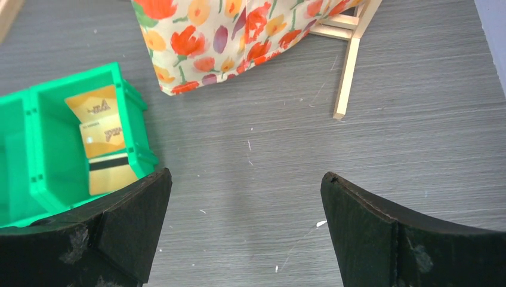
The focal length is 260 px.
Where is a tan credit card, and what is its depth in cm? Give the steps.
Pixel: (93, 104)
Edge pixels: (89, 92), (97, 119)
Size in the image = sqrt((97 - 89)**2 + (119 - 92)**2) = 28 px
Physical size ~ 4.2 cm
Depth = focal length * physical size / size in the image = 260 * 4.2 / 28 = 39.0 cm
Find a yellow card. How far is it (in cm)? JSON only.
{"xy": [111, 173], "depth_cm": 37.6}
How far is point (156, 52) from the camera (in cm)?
24.5
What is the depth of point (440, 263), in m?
0.06
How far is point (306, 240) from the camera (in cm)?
34.4
